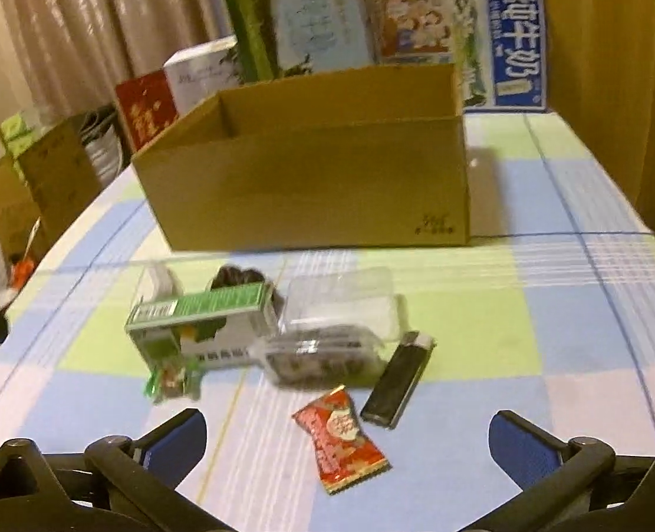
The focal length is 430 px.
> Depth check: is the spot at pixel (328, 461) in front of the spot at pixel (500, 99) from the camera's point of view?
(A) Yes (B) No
(A)
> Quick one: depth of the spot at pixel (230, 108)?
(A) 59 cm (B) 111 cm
(A)
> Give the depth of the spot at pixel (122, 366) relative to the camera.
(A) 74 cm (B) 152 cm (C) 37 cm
(C)
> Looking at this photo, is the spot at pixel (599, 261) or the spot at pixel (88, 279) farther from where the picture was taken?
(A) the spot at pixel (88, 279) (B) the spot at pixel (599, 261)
(A)
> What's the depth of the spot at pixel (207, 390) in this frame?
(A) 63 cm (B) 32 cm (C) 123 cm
(B)
